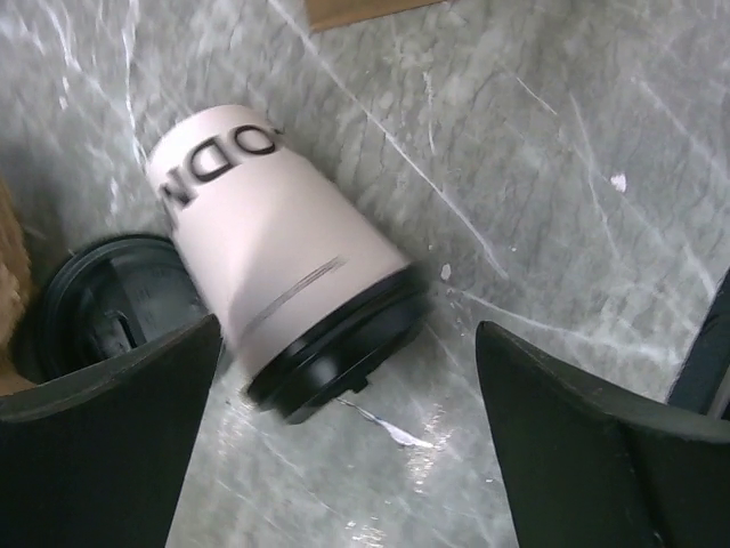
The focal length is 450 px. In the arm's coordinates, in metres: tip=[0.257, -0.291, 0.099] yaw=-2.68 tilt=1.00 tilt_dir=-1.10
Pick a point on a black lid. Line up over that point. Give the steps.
Black lid: at (122, 291)
Going straight down, the gripper lands at: (345, 329)
Gap right in the picture ≈ -0.118 m
Gap up in the picture ≈ 0.017 m
Picture right, in the arm's axes = (cos(yaw), sin(yaw)) = (cos(-2.68), sin(-2.68)) = (-0.895, -0.445)
Picture up, in the arm's axes = (-sin(yaw), cos(yaw)) = (0.445, -0.895)
Move = gap right × picture right + gap up × picture up = -0.118 × (-0.895, -0.445) + 0.017 × (0.445, -0.895) = (0.113, 0.037) m
New position = tip + move = (0.257, -0.291) + (0.113, 0.037) = (0.370, -0.254) m
Distance to move = √(0.113² + 0.037²) = 0.119 m
Lined up before the move (within 0.02 m)? 0.119 ≥ 0.02, so no
